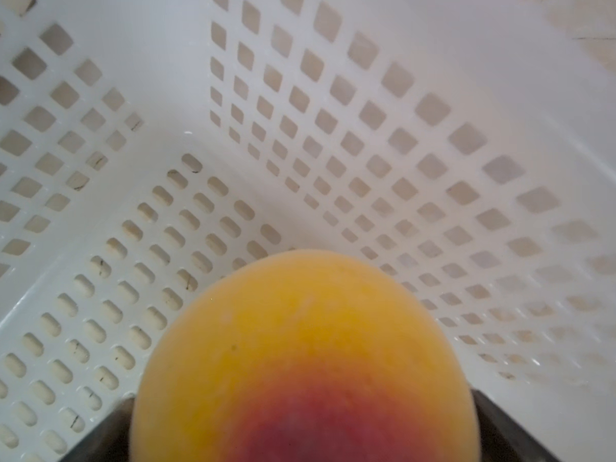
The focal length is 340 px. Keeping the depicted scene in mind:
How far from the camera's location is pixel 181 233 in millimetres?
151

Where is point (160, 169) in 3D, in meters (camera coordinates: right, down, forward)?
(-0.067, -0.026, 0.153)

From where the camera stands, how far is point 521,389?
14.3 cm

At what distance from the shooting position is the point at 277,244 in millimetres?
156

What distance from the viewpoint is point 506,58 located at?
0.068 meters

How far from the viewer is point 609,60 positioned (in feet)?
0.633

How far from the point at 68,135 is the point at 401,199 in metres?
0.118

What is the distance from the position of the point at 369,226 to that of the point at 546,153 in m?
0.065

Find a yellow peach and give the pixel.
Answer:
(300, 326)

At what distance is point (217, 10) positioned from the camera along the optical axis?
9.7 centimetres

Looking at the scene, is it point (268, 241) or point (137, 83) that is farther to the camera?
point (268, 241)

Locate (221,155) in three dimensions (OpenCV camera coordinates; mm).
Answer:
(-40, -32, 155)

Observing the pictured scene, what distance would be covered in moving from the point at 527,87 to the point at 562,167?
0.057 ft

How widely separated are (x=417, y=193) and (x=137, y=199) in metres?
0.118

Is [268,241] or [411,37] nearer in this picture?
[411,37]

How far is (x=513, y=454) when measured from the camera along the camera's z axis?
0.253ft

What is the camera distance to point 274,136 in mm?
126

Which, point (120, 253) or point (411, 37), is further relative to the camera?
point (120, 253)
